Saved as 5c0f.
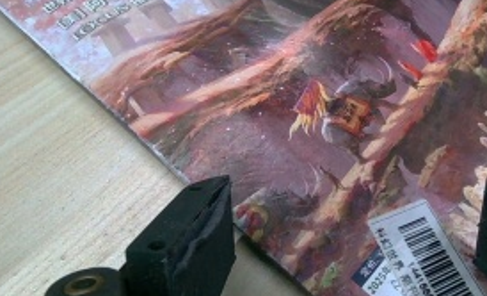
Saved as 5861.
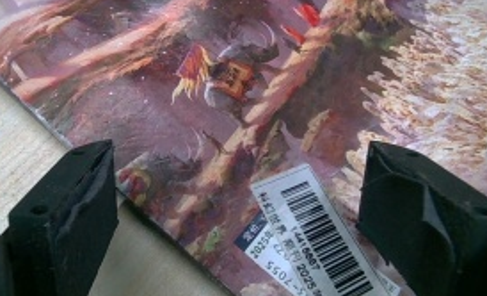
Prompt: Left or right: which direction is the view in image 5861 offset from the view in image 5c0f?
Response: right

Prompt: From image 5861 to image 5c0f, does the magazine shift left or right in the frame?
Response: right

